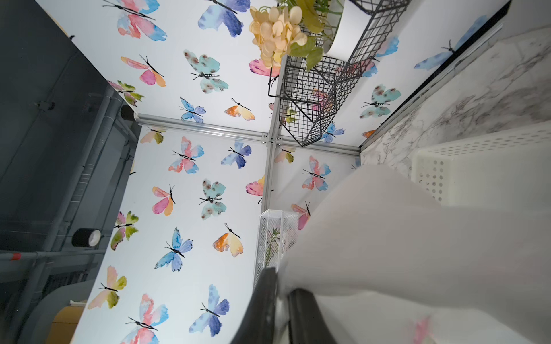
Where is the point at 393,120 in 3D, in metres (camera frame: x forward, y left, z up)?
(0.643, -0.387, 0.156)

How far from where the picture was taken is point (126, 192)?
73.4cm

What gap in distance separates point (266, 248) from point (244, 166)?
1.040ft

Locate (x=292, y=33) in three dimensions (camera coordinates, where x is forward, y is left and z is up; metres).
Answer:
(0.241, -0.019, 0.161)

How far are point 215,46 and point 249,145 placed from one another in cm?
39.5

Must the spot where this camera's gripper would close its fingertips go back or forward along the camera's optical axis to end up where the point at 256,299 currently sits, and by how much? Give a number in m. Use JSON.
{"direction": "back", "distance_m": 0.022}

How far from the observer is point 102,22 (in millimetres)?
448

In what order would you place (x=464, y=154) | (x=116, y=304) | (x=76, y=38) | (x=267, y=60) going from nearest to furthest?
(x=267, y=60)
(x=464, y=154)
(x=76, y=38)
(x=116, y=304)

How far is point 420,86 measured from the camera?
1.812 feet

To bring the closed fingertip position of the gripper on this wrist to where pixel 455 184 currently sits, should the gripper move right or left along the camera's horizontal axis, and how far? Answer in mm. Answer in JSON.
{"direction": "right", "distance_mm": 372}

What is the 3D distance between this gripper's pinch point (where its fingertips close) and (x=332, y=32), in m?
0.320

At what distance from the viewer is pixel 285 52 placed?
0.866 ft

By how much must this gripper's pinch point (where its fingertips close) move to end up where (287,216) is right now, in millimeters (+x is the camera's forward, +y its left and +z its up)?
(515, -33, -84)

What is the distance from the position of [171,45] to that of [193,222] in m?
0.539

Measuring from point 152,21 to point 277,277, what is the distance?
22.83 inches

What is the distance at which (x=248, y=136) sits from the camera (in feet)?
2.665

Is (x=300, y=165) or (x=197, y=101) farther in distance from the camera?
(x=300, y=165)

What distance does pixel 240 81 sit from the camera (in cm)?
57.5

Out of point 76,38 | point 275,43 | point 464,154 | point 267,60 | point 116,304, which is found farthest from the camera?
point 116,304

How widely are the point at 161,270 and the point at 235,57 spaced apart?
69.4 centimetres

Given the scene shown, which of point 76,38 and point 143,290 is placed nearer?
point 76,38

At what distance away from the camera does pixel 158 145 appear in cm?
78.9

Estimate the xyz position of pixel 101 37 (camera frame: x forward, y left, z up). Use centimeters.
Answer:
(48.4, 44.3, 31.3)

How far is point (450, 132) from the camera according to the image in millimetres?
434

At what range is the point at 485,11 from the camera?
0.378 meters

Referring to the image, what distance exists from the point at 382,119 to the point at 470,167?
1.157ft

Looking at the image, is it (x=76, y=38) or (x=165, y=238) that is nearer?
(x=76, y=38)
